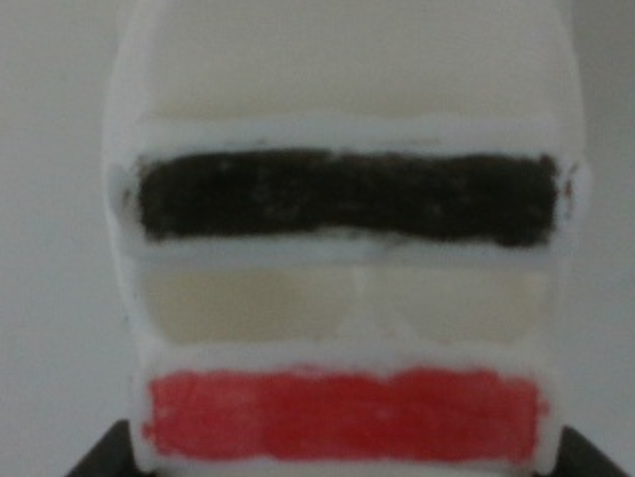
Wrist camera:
**What distance separates the point at x=397, y=461 from the camera?**
About 87 millimeters from the camera.

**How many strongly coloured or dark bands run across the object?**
There are two bands.

**Estimate depth: the point at x=159, y=95.**
I'd say 89 millimeters.

**Estimate depth: the point near x=343, y=189.**
It's about 86 millimeters away.

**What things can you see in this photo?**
There is an off-white object with a black band and a red band on it, a plain light grey background, and dark gripper tips at the bottom corners.

**Can you tell if the point at x=565, y=191 is closer to the camera than the point at x=375, y=449? Write 1 for yes and 0 for no.**
0

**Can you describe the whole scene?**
A pale object with rounded sides fills the middle of the view against a plain grey background. A black band crosses it, with a red band lower down, and both have slightly uneven edges as if coloured in by hand. Small dark parts, likely the gripper's tips, show on either side at the bottom.

